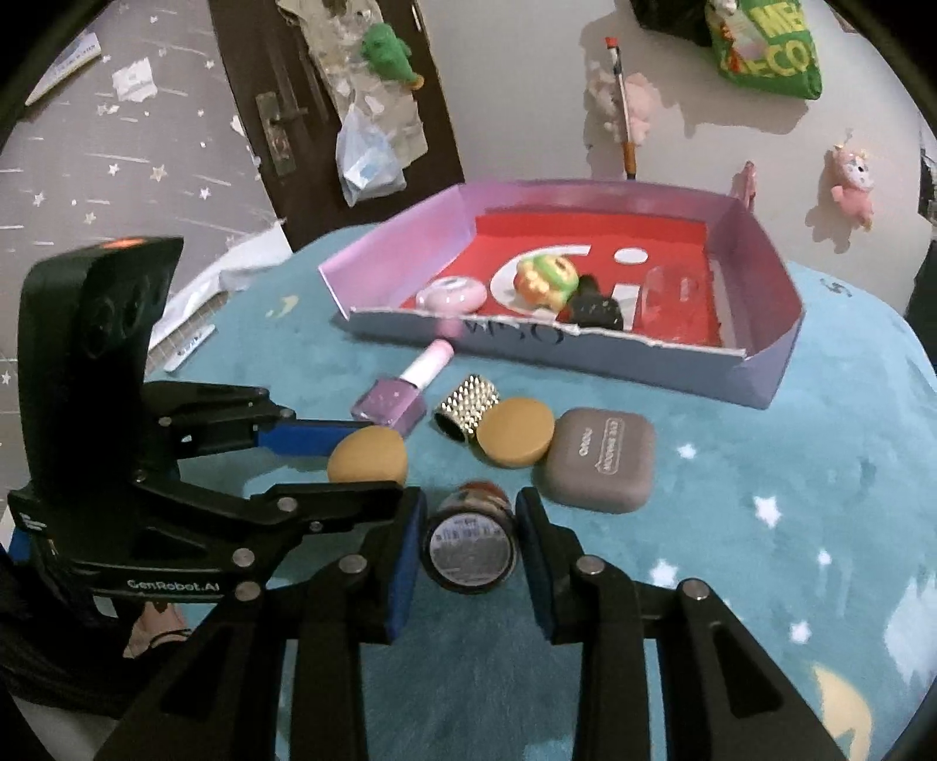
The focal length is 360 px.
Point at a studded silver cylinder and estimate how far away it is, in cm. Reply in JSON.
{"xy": [457, 415], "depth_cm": 17.7}
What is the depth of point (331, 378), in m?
0.260
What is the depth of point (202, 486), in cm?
22.2
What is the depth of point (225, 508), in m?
0.089
